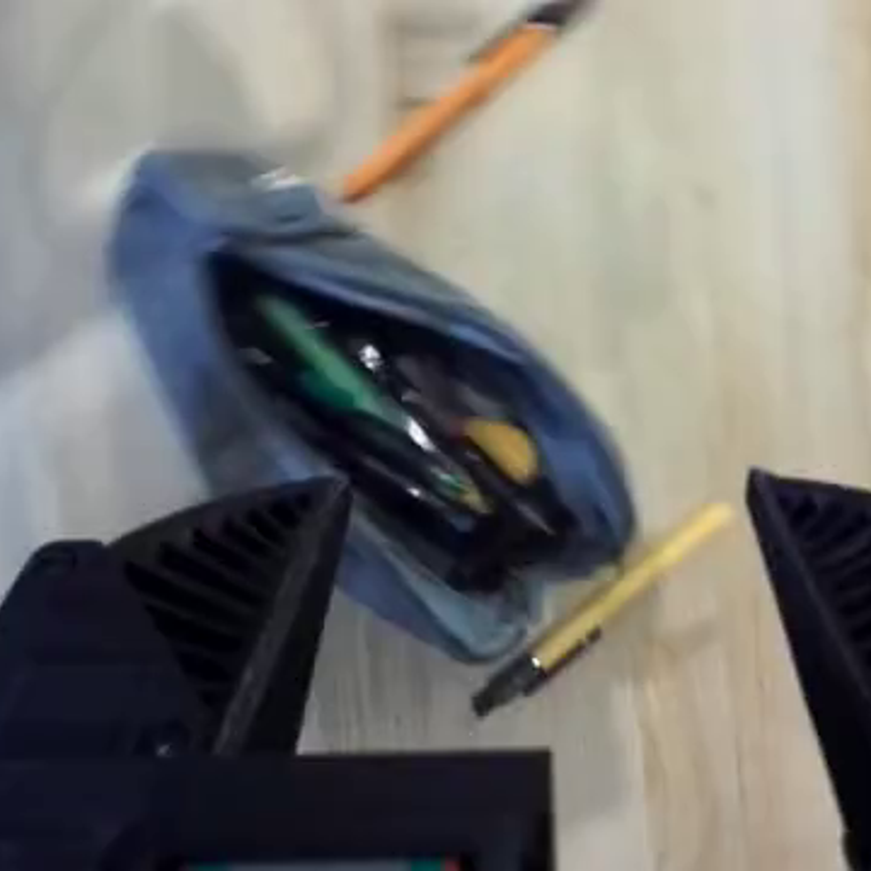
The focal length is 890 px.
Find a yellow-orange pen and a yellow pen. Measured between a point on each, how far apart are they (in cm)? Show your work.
Yellow-orange pen: pixel (531, 35), depth ≈ 38.7 cm
Yellow pen: pixel (572, 637), depth ≈ 38.7 cm
Offset across the image ≈ 26.4 cm
Depth offset = 38.7 - 38.7 = 0.0 cm
Total distance = √(offset across the image² + depth offset²) = √(26.4² + 0.0²) = 26.4 cm
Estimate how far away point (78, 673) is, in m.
0.119
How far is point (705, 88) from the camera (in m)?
0.417
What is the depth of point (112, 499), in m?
0.350
